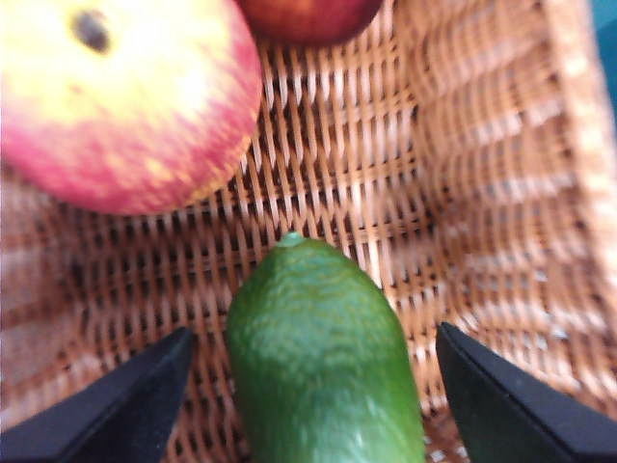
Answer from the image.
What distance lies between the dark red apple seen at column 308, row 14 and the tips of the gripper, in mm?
Around 90 mm, I'd say.

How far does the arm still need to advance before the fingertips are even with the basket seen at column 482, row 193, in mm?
Around 40 mm forward.

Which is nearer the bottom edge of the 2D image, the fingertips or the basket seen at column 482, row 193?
The fingertips are closer to the bottom edge than the basket seen at column 482, row 193.

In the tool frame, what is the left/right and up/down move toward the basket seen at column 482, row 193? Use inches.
Go 2.2 in right and 1.2 in up.

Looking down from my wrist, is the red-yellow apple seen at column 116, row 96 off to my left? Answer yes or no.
yes

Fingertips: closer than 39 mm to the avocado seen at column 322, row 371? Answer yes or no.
yes

